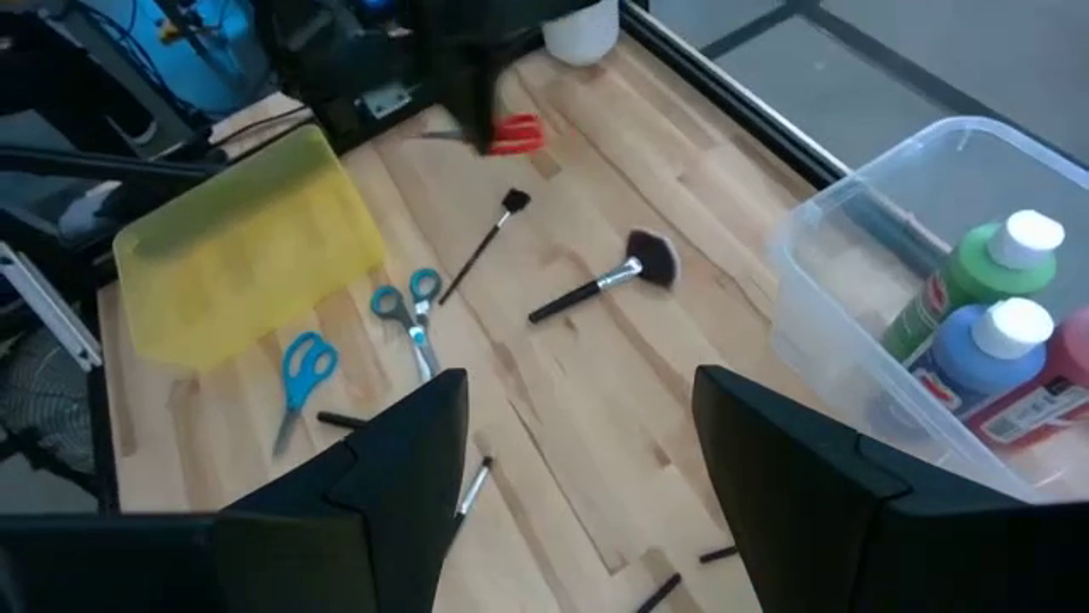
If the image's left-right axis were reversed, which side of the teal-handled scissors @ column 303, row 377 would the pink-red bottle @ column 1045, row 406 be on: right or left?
left
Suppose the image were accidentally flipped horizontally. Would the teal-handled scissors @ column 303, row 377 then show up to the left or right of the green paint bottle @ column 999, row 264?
right
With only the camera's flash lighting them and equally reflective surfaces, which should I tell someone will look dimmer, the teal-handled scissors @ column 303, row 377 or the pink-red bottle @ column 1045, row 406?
the teal-handled scissors
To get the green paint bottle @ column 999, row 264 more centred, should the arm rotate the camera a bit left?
no
